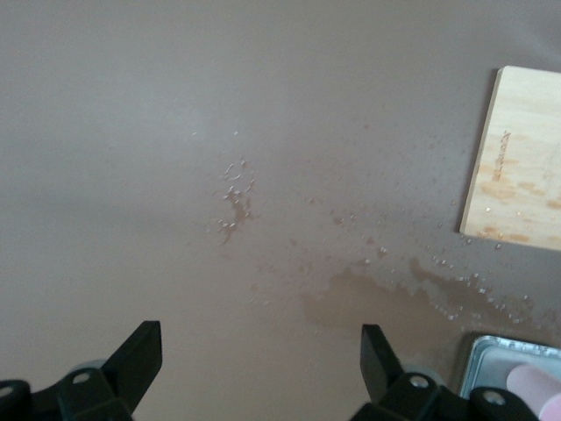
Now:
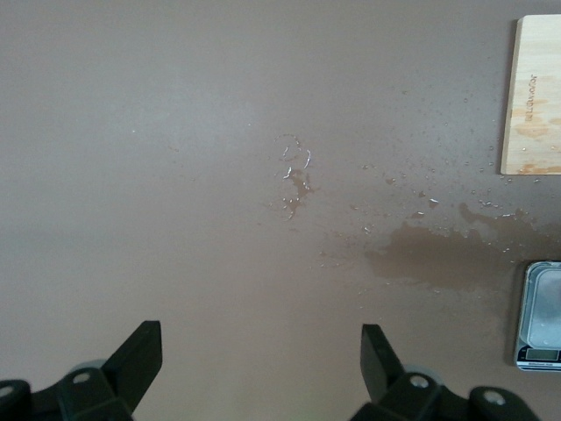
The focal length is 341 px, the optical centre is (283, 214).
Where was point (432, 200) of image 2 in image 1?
[381, 249]
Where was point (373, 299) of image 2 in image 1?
[302, 347]
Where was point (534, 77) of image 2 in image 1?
[507, 134]
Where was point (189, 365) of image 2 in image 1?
hidden
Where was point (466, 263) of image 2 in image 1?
[409, 324]
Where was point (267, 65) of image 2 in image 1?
[222, 72]
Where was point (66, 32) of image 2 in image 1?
out of view
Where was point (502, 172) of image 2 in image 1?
[461, 231]
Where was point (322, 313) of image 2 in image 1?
[244, 353]
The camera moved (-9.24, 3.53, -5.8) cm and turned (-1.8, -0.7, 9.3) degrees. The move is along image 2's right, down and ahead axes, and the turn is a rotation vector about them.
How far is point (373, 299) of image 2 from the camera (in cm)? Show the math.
In image 1: (302, 347)
Lens distortion: small
With the camera's turn undone = (302, 347) rotated by (1.8, 0.7, -9.3) degrees = (326, 330)
Shift in x = 326 - 373 = -47 px
Pixels from centre = 326 - 283 = 43 px
Depth = (focal length × move right - pixels from centre × move ahead) / shift = (341 × (-9.24) - 43 × (-5.8)) / (-47) = (-3150.84 - (-249.4)) / (-47) = -2901.44 / (-47) = 61.7 cm
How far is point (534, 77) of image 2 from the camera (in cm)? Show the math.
In image 1: (507, 134)
Lens distortion: small
With the camera's turn undone = (507, 134) rotated by (1.8, 0.7, -9.3) degrees = (498, 86)
Shift in x = 498 - 534 = -36 px
Pixels from centre = 498 - 283 = 215 px
Depth = (focal length × move right - pixels from centre × move ahead) / shift = (341 × (-9.24) - 215 × (-5.8)) / (-36) = (-3150.84 - (-1247)) / (-36) = -1903.84 / (-36) = 52.9 cm
